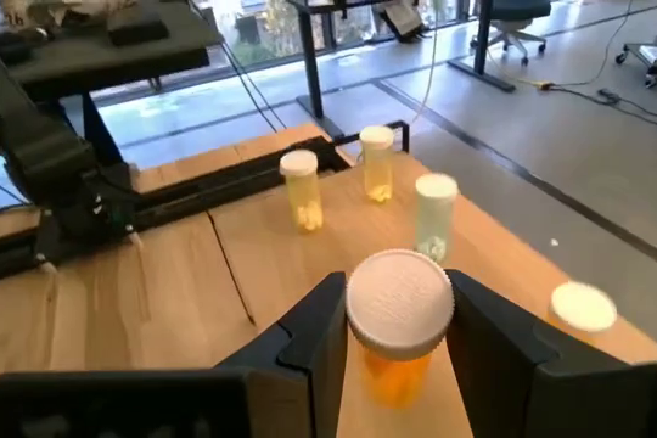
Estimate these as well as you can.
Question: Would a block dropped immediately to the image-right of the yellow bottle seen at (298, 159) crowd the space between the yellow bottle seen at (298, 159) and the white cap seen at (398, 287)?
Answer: yes

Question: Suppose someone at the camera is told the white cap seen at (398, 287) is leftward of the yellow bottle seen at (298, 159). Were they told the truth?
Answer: no

